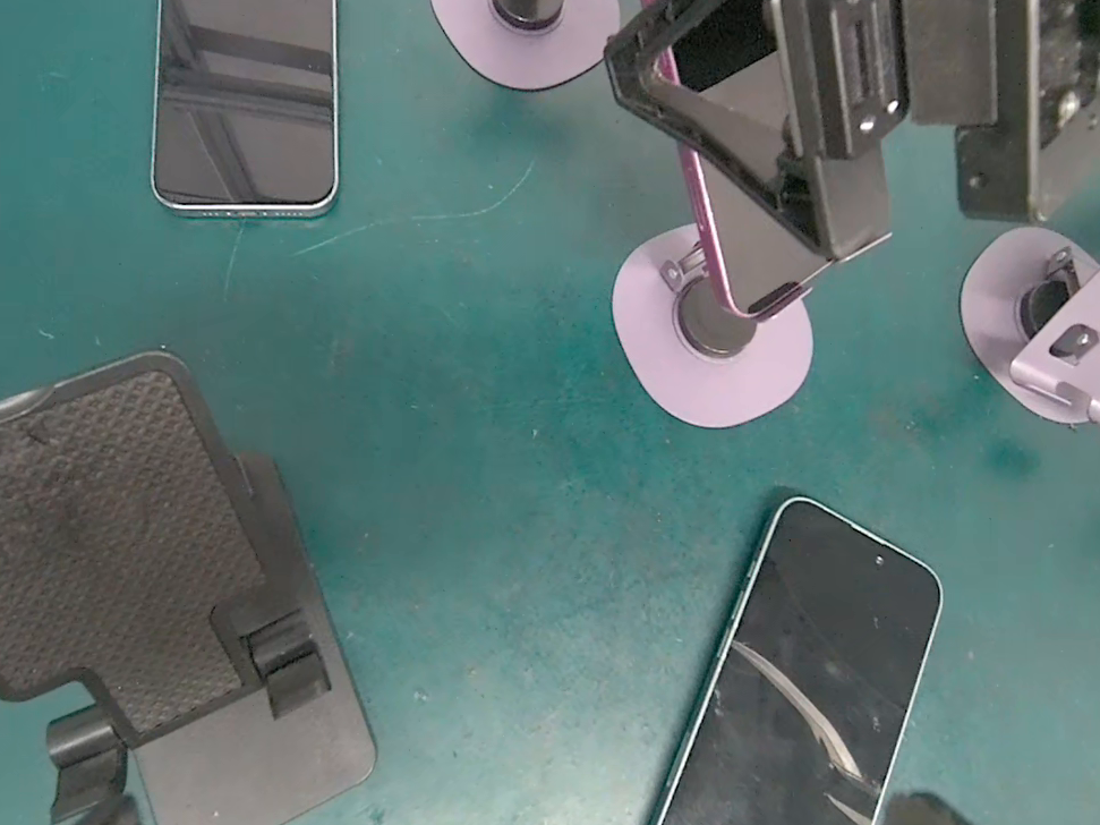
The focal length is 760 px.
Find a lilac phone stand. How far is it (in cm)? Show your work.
Pixel: (719, 370)
Opposite edges: (617, 276), (791, 396)
Size in pixels = sqrt((791 - 617)**2 + (396 - 276)**2) = 211 px
Actual size ~ 8.5 cm
Distance = focal length * actual size / size in pixels = 760 * 8.5 / 211 = 30.6 cm
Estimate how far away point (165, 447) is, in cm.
17.0
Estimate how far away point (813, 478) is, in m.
0.31
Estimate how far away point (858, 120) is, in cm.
14.2
